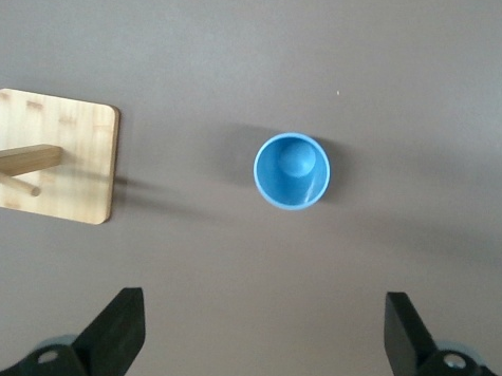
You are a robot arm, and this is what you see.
Q: Would the gripper still be short of the cup at [291, 171] after advancing 80 centimeters in the direction it points? Return JSON.
A: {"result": false}
Q: what's the in-plane offset to the cup at [291, 171] from the tool tip's line
Answer in cm. Return JSON. Positive means right and up.
A: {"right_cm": 1.0, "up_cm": 1.5}
